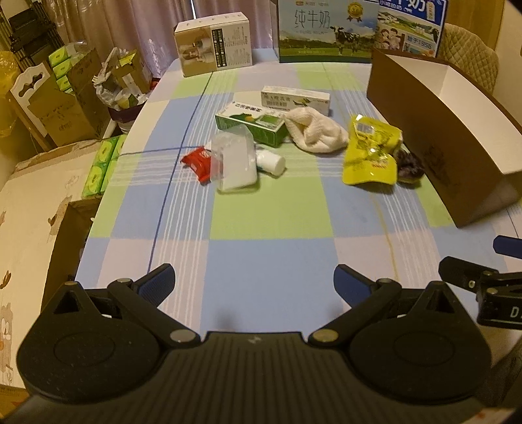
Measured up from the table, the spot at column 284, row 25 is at 11.2 cm.
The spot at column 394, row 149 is 3.3 cm above the table.
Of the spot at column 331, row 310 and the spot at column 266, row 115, the spot at column 331, row 310 is lower.
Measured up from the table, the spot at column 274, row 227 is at 0.0 cm.
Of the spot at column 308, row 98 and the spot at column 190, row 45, the spot at column 190, row 45 is higher.
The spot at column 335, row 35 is 8.5 cm above the table.
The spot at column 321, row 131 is 3.6 cm above the table.
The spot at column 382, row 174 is 2.7 cm above the table.
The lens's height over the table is 25.4 cm.
